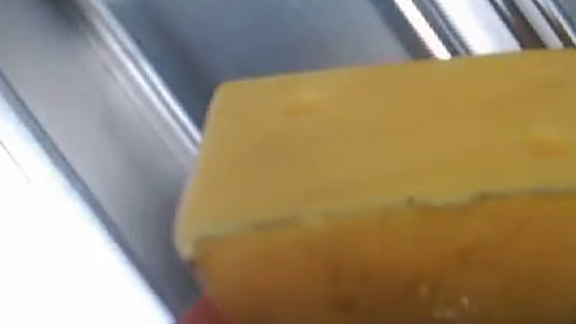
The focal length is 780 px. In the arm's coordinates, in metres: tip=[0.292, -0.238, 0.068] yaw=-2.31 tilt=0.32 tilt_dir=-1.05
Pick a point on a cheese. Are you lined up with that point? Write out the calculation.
Cheese: at (420, 200)
Where the gripper would land: (412, 293)
Offset right in the picture ≈ -0.004 m
Offset up in the picture ≈ 0.022 m
Picture right, in the arm's axes = (cos(yaw), sin(yaw)) = (cos(-2.31), sin(-2.31)) = (-0.674, -0.739)
Picture up, in the arm's axes = (-sin(yaw), cos(yaw)) = (0.739, -0.674)
Move = offset right * picture right + offset up * picture up = -0.004 * (-0.674, -0.739) + 0.022 * (0.739, -0.674) = (0.019, -0.012) m
Goal = tip + move = (0.292, -0.238) + (0.019, -0.012) = (0.311, -0.250) m
Distance to move = sqrt(0.019^2 + (-0.012)^2) = 0.022 m
Lined up (within 0.02 m)? 0.022 >= 0.02, so no
